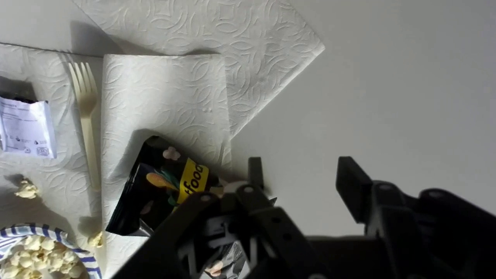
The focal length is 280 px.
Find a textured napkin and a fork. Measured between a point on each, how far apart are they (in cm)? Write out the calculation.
Textured napkin: pixel (164, 99), depth ≈ 34.8 cm
Fork: pixel (83, 80), depth ≈ 33.3 cm
Gap in the image plane ≈ 9.2 cm
Depth gap = 34.8 - 33.3 = 1.5 cm
Total distance = √(gap in the image plane² + depth gap²) = √(9.2² + 1.5²) = 9.3 cm
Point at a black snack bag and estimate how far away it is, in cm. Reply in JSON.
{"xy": [167, 177], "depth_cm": 32.1}
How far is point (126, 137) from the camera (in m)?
0.329
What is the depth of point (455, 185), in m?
0.399
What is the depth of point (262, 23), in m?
0.345
